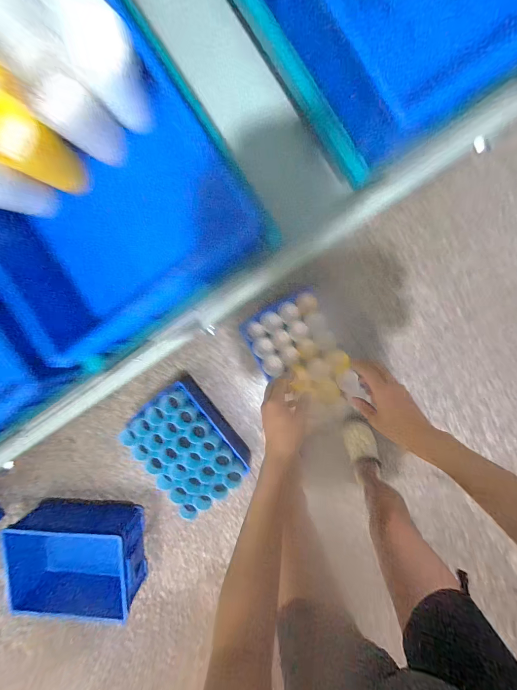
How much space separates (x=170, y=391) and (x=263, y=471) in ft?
1.94

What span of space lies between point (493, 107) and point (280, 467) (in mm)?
1112

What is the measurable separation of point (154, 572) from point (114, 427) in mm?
652

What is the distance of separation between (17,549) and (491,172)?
6.884 ft

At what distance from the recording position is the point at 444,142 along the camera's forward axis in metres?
0.81

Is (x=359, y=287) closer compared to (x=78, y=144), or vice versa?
(x=78, y=144)

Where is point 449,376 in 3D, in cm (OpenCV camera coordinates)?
(62.9, 10.3, 92.9)

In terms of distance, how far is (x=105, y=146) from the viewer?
38.1 cm

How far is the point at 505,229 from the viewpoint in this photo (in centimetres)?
85.5

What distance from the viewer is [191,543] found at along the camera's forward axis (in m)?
1.13

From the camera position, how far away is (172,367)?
101.4 centimetres

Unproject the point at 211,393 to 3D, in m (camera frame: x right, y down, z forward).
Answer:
(-0.173, 0.178, 1.033)

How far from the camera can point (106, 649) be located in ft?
4.13

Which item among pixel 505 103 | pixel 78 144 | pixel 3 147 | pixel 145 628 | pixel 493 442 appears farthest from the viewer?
pixel 145 628

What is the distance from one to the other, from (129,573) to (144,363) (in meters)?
0.78

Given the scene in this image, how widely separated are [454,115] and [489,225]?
32.4cm

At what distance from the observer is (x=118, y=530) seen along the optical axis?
111.7 cm

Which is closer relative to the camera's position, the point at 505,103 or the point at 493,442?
the point at 505,103

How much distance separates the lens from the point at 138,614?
3.951 ft

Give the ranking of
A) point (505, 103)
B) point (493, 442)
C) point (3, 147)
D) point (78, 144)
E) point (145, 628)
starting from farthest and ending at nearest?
1. point (145, 628)
2. point (493, 442)
3. point (505, 103)
4. point (78, 144)
5. point (3, 147)

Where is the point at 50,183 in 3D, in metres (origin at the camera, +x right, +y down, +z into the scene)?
(-0.272, -0.211, 0.368)

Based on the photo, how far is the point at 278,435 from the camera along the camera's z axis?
1.329 feet

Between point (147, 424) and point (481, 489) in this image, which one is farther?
point (147, 424)
